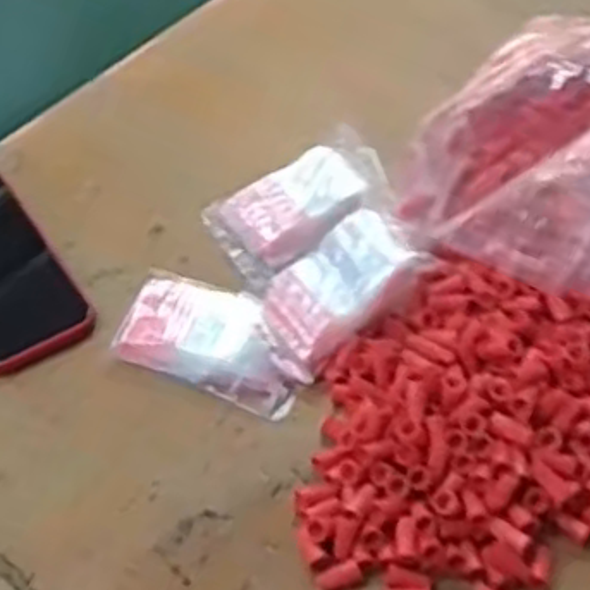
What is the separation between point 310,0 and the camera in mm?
812

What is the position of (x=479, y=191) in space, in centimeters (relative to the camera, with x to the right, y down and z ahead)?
(11.3, -6.4, 63.5)

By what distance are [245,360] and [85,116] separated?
26.7 cm

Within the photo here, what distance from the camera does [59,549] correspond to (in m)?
0.535

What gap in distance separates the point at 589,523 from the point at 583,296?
0.136m

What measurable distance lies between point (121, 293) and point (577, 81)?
32.1 centimetres

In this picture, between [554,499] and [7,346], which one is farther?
[7,346]

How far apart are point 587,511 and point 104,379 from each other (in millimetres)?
284

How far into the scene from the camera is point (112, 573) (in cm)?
52.6

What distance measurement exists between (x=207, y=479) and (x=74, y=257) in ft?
0.633

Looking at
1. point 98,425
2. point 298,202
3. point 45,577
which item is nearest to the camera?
point 45,577

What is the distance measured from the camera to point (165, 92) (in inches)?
29.88

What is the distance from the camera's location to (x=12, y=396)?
59.7 cm

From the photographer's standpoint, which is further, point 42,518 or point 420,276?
point 420,276

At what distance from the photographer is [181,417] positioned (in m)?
0.589

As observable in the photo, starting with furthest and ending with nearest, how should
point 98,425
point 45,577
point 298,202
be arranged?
point 298,202, point 98,425, point 45,577

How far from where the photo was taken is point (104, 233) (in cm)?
68.1

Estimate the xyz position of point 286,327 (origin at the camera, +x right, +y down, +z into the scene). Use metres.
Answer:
(-0.006, 0.020, 0.611)

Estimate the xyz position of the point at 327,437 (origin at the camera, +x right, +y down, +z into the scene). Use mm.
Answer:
(18, 82, 574)

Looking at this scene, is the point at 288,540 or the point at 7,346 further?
the point at 7,346

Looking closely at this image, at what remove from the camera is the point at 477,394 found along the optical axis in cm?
55.9

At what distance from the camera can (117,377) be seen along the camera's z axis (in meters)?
0.605

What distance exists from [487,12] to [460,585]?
1.597 feet
